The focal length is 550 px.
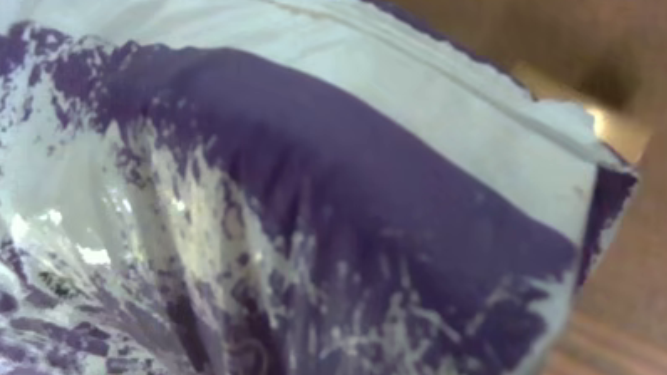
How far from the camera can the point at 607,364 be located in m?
0.205

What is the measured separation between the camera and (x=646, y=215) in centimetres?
19.6

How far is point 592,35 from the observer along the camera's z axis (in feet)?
0.673

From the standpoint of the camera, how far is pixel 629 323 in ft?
0.657

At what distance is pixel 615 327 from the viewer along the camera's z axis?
0.665 ft

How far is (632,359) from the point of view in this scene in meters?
0.200

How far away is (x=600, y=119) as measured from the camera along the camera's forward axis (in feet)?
0.672

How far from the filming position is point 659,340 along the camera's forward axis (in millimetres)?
195

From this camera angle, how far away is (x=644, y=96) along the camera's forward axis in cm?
19.6
